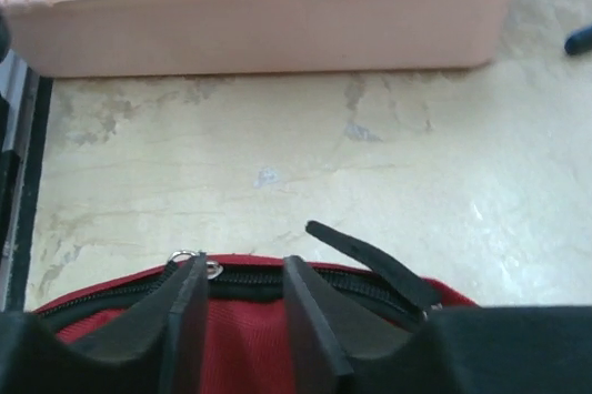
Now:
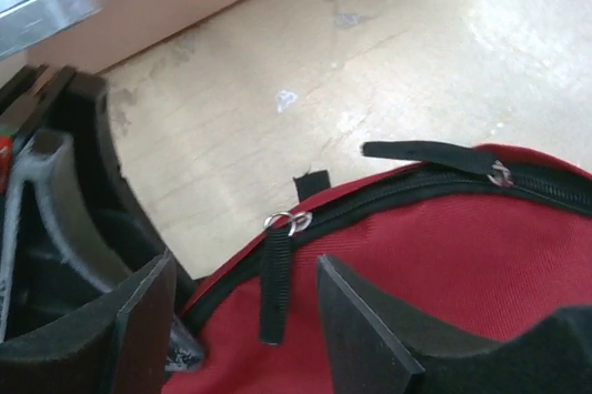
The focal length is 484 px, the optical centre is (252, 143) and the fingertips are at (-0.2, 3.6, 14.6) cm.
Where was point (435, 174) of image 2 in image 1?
[370, 286]
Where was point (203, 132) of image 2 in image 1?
[176, 172]
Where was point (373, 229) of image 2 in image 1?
[274, 313]
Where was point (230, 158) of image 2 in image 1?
[187, 206]
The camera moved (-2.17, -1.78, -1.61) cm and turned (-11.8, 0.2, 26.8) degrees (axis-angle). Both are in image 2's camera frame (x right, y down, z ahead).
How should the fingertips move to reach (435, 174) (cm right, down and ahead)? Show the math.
Match in image 1: (370, 286)
Lens distortion: small
Without the rotation = (370, 286) rotated by (11.8, -0.2, -26.8) degrees = (393, 120)
Shift in y = 120 - 174 = -54 px
Pixels from centre = 120 - 143 = -23 px
Depth = (focal length * move down - pixels from centre * move ahead) / shift = (484 * (-1.78) - (-23) * (-1.61)) / (-54) = (-861.52 - 37.03) / (-54) = -898.55 / (-54) = 16.6 cm
Right of the camera = (x - centre x) * depth / focal length = (435 - 252) * 16.6 / 484 = 6.3 cm
Down from the camera = (y - centre y) * depth / focal length = (174 - 143) * 16.6 / 484 = 1.1 cm
From the fingertips = (right, down, depth) - fingertips = (6.3, 1.1, 16.6) - (-0.2, 3.6, 14.6) = (6.5, -2.5, 2.0) cm
Between the fingers? no
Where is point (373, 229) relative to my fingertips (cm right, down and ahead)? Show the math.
Match in image 1: (274, 313)
Lens distortion: small
Without the rotation = (274, 313) rotated by (11.8, -0.2, -26.8) degrees = (320, 184)
Shift in x = 320 - 373 = -53 px
Pixels from centre = 320 - 252 = 68 px
Depth = (focal length * move right - pixels from centre * move ahead) / shift = (484 * (-2.17) - 68 * (-1.61)) / (-53) = (-1050.28 - (-109.48)) / (-53) = -940.8 / (-53) = 17.8 cm
Right of the camera = (x - centre x) * depth / focal length = (373 - 252) * 17.8 / 484 = 4.5 cm
Down from the camera = (y - centre y) * depth / focal length = (229 - 143) * 17.8 / 484 = 3.2 cm
From the fingertips = (right, down, depth) - fingertips = (4.5, 3.2, 17.8) - (-0.2, 3.6, 14.6) = (4.7, -0.4, 3.2) cm
Between the fingers? no
